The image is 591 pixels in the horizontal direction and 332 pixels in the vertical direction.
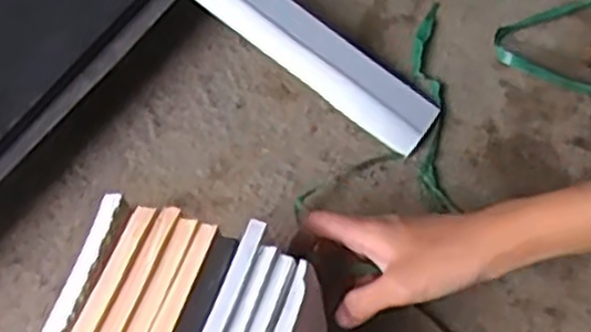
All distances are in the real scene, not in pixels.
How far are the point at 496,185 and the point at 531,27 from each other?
0.624 ft

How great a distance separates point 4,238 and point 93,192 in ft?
0.241

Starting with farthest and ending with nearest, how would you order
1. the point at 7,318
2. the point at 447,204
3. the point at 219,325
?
the point at 447,204 → the point at 7,318 → the point at 219,325

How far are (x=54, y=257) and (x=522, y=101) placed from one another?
1.389 ft

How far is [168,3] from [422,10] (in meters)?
0.255

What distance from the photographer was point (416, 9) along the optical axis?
0.788 meters

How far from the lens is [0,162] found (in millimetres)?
577

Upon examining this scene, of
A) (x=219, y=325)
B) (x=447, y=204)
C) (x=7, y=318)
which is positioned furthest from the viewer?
(x=447, y=204)

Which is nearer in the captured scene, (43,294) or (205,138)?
(43,294)

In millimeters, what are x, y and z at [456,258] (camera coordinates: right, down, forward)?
(86, 49, 427)

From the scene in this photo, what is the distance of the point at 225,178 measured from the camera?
0.650m

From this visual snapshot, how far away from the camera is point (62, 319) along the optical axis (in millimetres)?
419

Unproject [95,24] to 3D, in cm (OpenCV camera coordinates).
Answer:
(-16.7, -11.8, 66.9)

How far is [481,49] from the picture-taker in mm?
754

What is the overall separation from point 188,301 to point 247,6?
0.320m

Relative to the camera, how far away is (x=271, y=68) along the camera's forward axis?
2.323ft

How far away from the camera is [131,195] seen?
63.6 centimetres

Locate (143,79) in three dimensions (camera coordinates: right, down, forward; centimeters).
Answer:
(-13.2, -7.6, 69.4)

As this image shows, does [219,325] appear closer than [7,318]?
Yes

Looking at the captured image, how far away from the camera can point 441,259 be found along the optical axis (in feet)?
1.410

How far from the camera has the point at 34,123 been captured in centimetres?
59.9

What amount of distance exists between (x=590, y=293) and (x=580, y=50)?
25.9cm

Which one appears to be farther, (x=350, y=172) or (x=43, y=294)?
(x=350, y=172)
